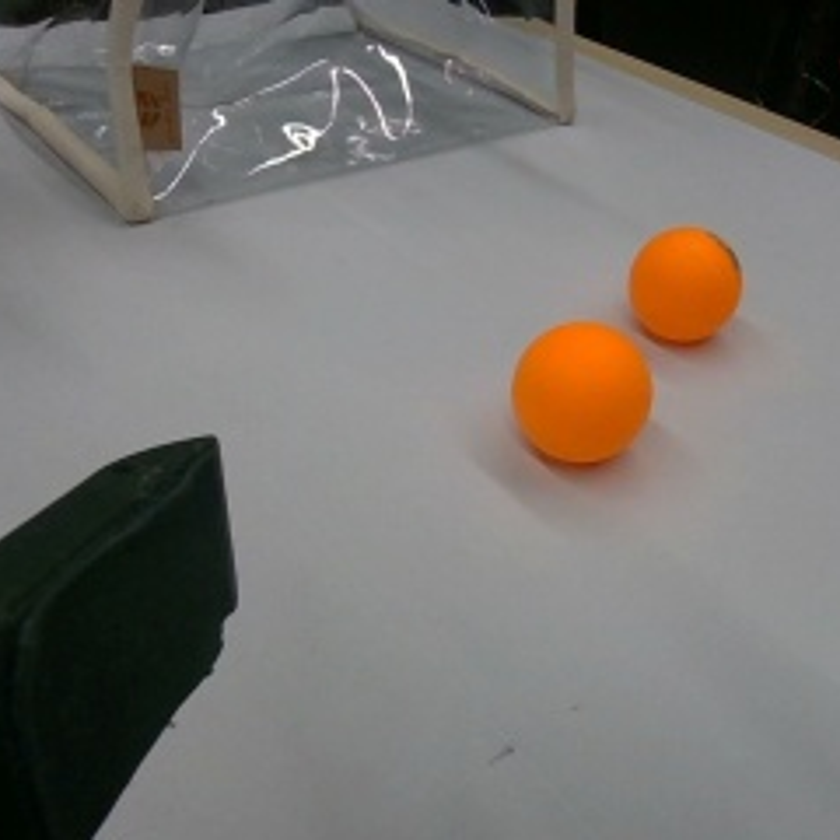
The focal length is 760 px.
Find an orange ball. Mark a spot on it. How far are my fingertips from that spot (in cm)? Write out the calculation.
Where the fingertips would meet: at (594, 463), depth ~ 11.2 cm
Orange ball: at (582, 383), depth ~ 20.3 cm
Ahead = object depth - fingertip depth = 20.3 - 11.2 = 9.1 cm
Right of the fingertips ~ 0.4 cm
Down from the fingertips ~ -1.6 cm
Total distance = sqrt(ahead**2 + right**2 + down**2) = sqrt(9.1**2 + 0.4**2 + (-1.6)**2) = 9.2 cm
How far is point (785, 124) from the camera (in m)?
0.548
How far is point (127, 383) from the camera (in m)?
0.232
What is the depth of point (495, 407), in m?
0.242
